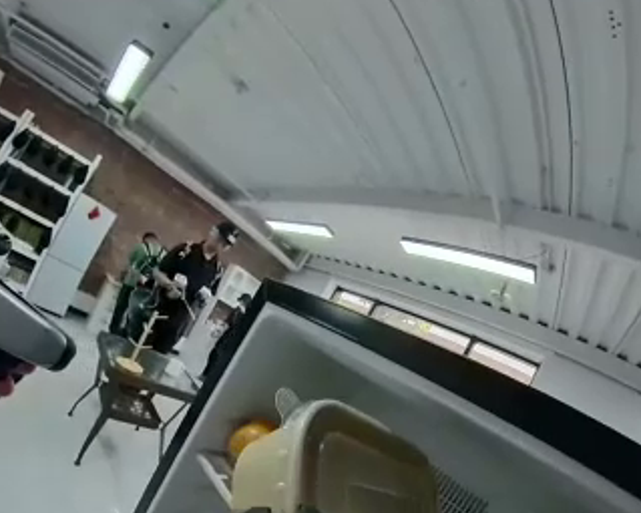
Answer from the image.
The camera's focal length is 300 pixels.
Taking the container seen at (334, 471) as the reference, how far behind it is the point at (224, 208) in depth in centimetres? around 427 cm
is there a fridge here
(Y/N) Y
